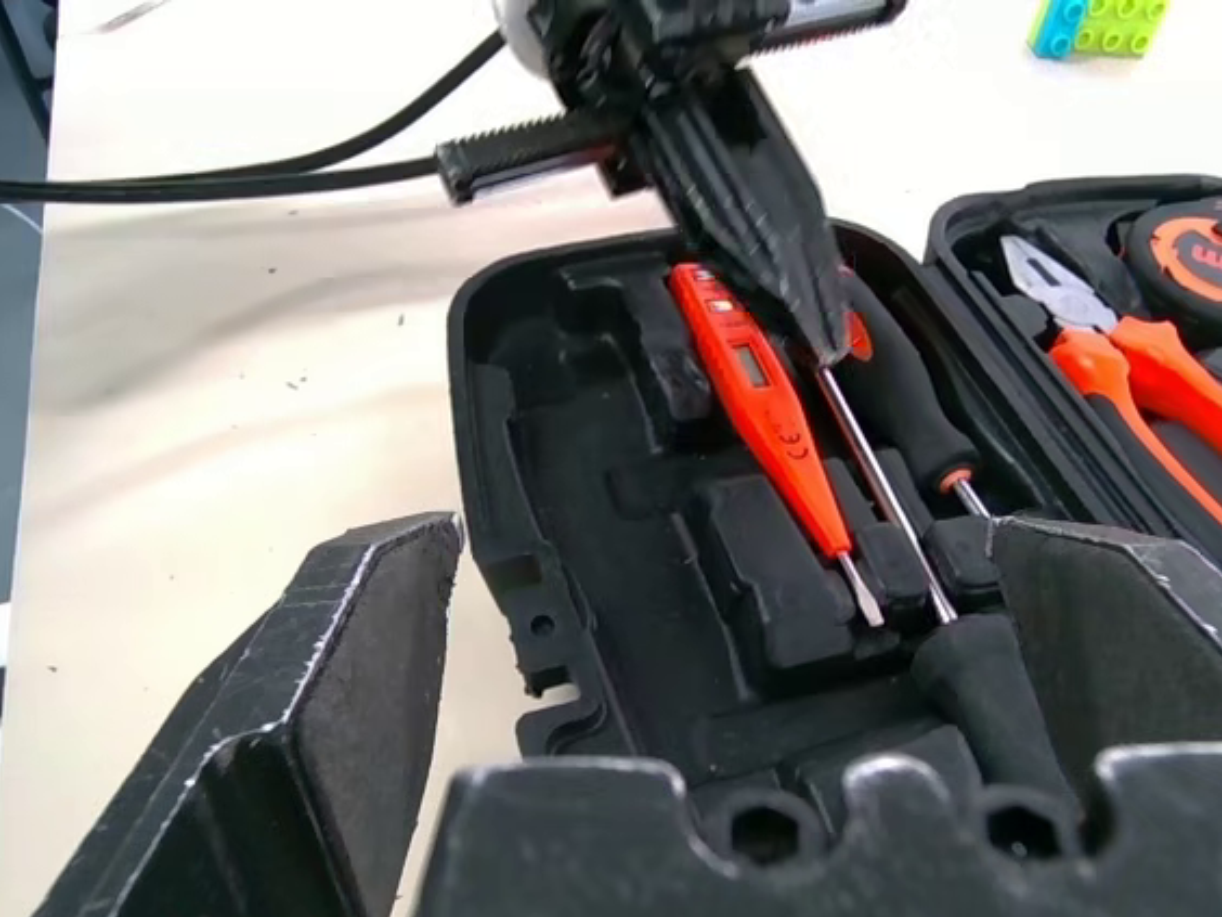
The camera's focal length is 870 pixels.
Quick one: is the slim all-orange screwdriver under 30 millimeters wide? Answer: Yep.
Find the distance between the slim all-orange screwdriver and the camera. (in millimetres) Roughly is fine. Digits only. Answer: 217
